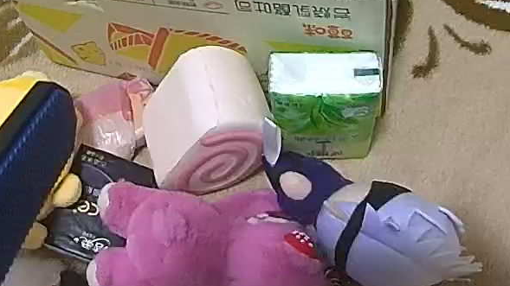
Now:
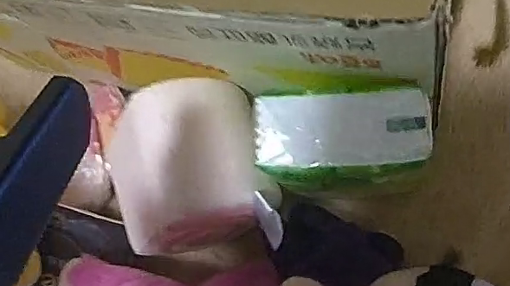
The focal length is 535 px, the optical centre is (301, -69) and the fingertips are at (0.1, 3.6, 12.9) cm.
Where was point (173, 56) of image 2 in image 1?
[210, 35]
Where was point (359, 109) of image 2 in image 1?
[337, 62]
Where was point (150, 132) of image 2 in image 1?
[187, 79]
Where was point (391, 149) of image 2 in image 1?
[358, 85]
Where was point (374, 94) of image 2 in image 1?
[346, 54]
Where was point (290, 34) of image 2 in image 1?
[300, 5]
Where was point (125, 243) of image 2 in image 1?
[151, 179]
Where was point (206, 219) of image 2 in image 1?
[224, 139]
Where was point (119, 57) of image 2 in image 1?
[166, 38]
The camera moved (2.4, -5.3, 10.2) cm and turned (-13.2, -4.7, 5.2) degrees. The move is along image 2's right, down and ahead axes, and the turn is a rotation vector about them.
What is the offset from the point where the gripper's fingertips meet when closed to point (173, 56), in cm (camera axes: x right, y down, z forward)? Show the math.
In image 1: (210, 35)
Lens distortion: small
With the camera's turn undone = (210, 35) rotated by (13.2, 4.7, -5.2) degrees = (260, -84)
Parallax in y = -84 - 56 = -140 px
Pixels from centre = -84 - (-69) = -15 px
Depth = (focal length * move down - pixels from centre * move ahead) / parallax = (535 * (-5.3) - (-15) * 10.2) / (-140) = (-2835.5 - (-153)) / (-140) = -2682.5 / (-140) = 19.2 cm
Right of the camera ≈ -4.8 cm
Down from the camera ≈ 4.7 cm
From the fingertips = (right, down, depth) - fingertips = (-4.8, 4.7, 19.2) - (0.1, 3.6, 12.9) = (-4.9, 1.1, 6.3) cm
Between the fingers? no
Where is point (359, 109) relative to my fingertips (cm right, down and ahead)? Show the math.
In image 1: (337, 62)
Lens distortion: small
With the camera's turn undone = (337, 62) rotated by (13.2, 4.7, -5.2) degrees = (386, -69)
Parallax in y = -69 - 109 = -178 px
Pixels from centre = -69 - (-69) = 0 px
Depth = (focal length * move down - pixels from centre * move ahead) / parallax = (535 * (-5.3) - 0 * 10.2) / (-178) = (-2835.5 - 0) / (-178) = -2835.5 / (-178) = 15.9 cm
Right of the camera ≈ 1.8 cm
Down from the camera ≈ 5.6 cm
From the fingertips = (right, down, depth) - fingertips = (1.8, 5.6, 15.9) - (0.1, 3.6, 12.9) = (1.7, 2.0, 3.0) cm
Between the fingers? no
